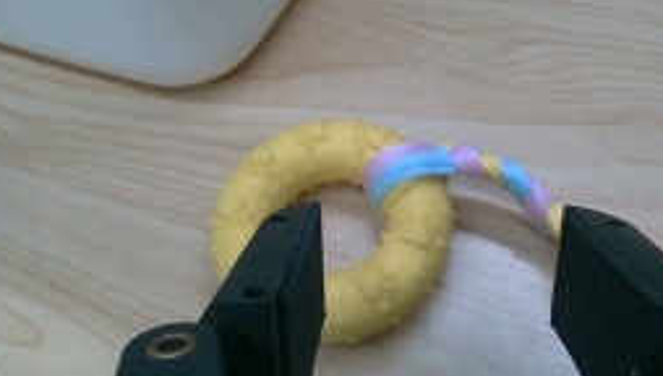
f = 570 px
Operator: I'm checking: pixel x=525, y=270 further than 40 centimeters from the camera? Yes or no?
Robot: no
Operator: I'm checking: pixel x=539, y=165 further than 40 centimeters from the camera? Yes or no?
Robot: no
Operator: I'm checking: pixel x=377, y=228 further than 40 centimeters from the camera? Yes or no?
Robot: no
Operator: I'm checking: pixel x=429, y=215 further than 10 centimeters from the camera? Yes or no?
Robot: yes
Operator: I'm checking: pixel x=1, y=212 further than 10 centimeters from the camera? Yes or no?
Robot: yes
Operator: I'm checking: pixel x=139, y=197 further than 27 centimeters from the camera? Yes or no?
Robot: no
